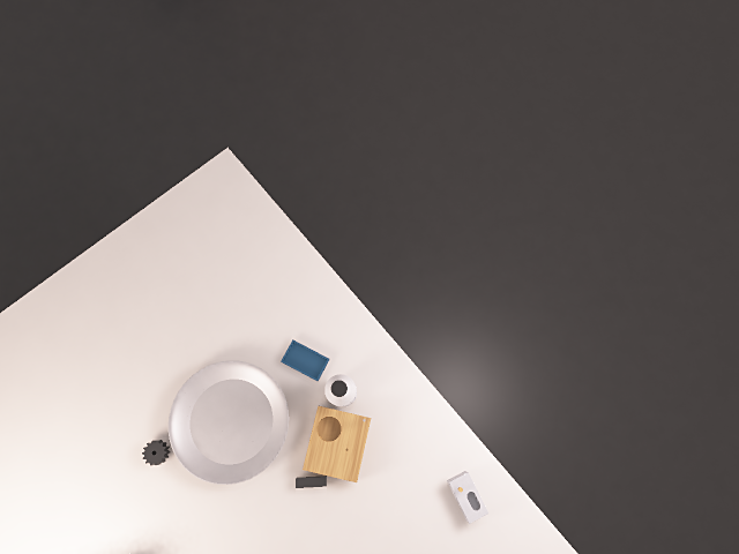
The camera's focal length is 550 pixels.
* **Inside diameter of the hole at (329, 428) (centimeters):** 5.0
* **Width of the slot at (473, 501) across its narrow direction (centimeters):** 1.8
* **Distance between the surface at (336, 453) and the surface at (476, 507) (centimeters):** 30.1
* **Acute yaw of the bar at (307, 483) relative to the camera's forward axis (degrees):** 85
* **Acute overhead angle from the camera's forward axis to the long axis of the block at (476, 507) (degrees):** 28
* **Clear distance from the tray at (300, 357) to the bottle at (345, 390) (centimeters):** 2.9
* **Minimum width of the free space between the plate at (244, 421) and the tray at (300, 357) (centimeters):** 3.8
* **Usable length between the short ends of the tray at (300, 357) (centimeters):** 8.2
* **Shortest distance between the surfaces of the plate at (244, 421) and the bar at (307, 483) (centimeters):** 5.7
